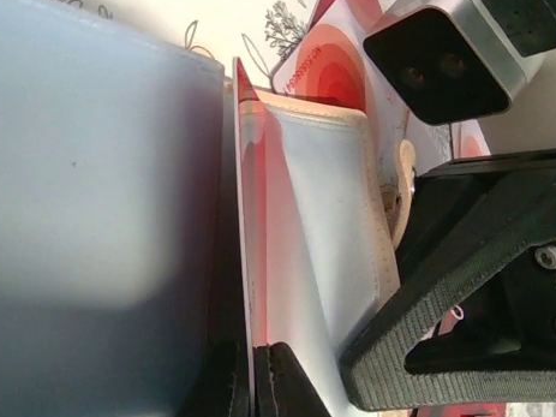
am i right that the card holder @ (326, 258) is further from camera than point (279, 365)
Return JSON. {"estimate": true}
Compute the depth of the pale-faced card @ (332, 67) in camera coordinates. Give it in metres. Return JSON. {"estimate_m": 0.163}
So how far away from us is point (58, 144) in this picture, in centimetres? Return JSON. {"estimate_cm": 8.2}
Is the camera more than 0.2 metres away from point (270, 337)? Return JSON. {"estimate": false}
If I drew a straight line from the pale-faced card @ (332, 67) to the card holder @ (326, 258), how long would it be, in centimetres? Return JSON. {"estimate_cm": 6.1}
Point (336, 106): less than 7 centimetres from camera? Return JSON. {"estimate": false}
